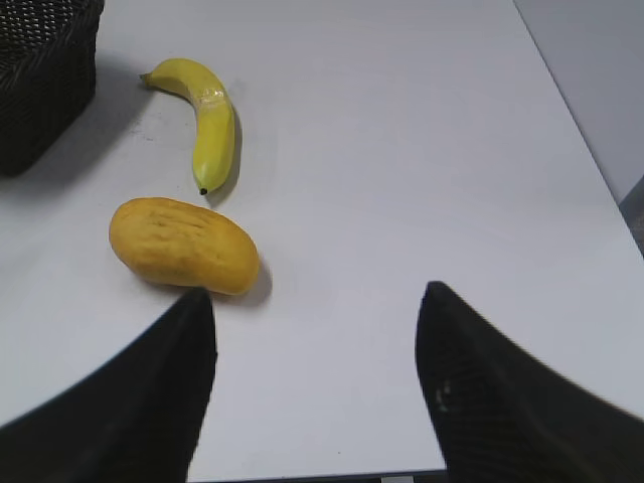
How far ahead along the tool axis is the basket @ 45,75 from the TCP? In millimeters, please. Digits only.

305

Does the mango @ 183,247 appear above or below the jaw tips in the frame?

Above

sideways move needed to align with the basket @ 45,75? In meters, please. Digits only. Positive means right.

-0.206

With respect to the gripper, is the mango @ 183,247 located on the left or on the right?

left

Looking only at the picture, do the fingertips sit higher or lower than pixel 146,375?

Higher

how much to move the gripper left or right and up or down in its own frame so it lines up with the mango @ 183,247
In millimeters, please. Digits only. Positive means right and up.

(-88, -78)

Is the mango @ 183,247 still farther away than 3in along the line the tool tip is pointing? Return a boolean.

True

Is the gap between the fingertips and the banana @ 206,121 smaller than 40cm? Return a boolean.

True

